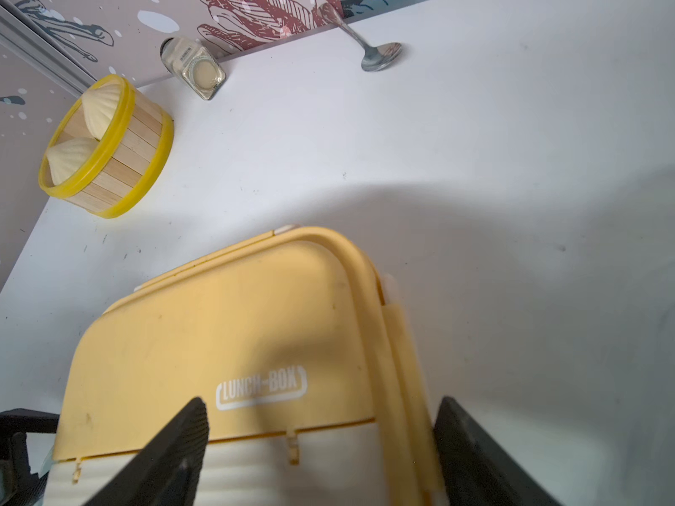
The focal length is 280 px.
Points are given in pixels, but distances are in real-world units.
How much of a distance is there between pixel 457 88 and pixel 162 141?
1.105ft

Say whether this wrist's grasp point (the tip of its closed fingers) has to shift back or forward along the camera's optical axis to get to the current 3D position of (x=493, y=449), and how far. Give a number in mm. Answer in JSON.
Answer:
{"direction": "back", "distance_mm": 22}

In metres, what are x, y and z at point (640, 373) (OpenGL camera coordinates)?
(0.136, -0.051, -0.138)

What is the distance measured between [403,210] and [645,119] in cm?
13.7

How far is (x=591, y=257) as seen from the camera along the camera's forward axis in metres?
0.158

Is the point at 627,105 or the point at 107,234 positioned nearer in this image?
the point at 627,105

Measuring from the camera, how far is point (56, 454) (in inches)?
5.59

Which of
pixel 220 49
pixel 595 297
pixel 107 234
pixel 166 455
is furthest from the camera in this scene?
pixel 220 49

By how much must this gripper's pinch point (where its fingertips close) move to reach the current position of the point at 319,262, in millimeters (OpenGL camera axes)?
(-1, 46, -16)

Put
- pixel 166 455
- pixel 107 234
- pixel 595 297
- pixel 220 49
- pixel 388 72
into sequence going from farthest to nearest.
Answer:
pixel 220 49 → pixel 107 234 → pixel 388 72 → pixel 595 297 → pixel 166 455

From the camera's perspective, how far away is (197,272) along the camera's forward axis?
0.463ft

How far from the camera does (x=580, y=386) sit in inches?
5.65

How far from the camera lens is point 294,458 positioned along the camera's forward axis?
9.1 centimetres

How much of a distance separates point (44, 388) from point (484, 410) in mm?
437

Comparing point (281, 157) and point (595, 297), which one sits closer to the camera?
point (595, 297)

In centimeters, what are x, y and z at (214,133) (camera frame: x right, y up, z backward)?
(-14.8, 13.4, -32.8)

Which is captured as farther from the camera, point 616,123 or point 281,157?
point 281,157

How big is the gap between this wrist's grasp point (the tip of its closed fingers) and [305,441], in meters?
0.009

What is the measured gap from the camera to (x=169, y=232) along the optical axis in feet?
0.983

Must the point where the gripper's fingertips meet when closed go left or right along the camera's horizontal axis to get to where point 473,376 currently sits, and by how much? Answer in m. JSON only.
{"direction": "right", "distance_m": 0.079}

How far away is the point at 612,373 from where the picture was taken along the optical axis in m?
0.141

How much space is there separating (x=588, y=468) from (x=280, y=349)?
14.6 cm

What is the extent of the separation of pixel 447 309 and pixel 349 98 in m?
0.193

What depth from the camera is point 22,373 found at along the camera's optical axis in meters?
0.323

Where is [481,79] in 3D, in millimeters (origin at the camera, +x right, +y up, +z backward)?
(106, 120, -217)

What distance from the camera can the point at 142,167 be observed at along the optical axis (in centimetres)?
32.8

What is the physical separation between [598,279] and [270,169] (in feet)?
0.808
